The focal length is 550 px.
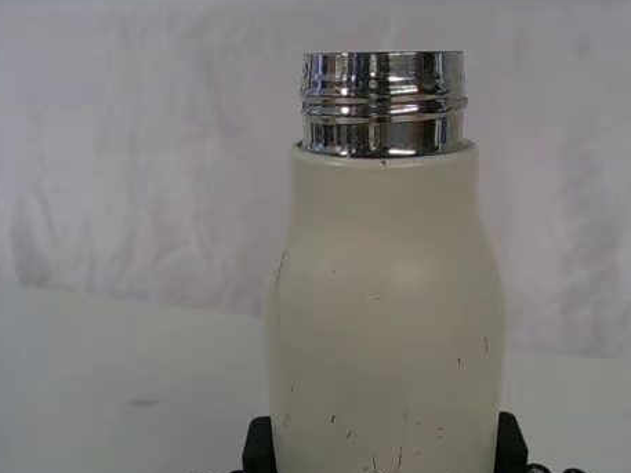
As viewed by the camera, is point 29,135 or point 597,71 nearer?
point 597,71

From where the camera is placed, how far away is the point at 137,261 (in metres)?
0.656

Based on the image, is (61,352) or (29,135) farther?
(29,135)

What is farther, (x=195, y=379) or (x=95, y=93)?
(x=95, y=93)

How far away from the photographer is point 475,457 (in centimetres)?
14.2

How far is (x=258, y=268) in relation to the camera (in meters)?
0.610

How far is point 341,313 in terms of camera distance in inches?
5.07

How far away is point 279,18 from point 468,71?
0.613 ft

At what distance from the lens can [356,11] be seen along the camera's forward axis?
1.668 ft

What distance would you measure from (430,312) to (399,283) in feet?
0.034

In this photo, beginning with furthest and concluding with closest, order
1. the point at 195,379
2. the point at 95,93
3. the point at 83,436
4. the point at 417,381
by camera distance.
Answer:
the point at 95,93 > the point at 195,379 > the point at 83,436 > the point at 417,381

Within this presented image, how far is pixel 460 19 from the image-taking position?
0.486m

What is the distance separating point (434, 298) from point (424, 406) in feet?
0.093

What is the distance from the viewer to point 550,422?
371 millimetres

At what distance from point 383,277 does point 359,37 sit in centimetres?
43.4

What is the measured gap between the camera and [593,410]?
0.384 metres

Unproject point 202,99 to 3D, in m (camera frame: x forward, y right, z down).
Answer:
(0.576, -0.115, -0.140)

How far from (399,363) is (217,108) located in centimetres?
48.9

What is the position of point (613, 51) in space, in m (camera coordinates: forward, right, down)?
(0.456, 0.259, -0.161)

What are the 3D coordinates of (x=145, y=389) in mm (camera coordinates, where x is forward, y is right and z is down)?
(425, -130, 118)

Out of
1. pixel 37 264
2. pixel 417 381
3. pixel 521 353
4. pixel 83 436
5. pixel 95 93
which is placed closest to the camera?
pixel 417 381

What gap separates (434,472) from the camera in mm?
138

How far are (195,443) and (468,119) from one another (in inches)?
14.24
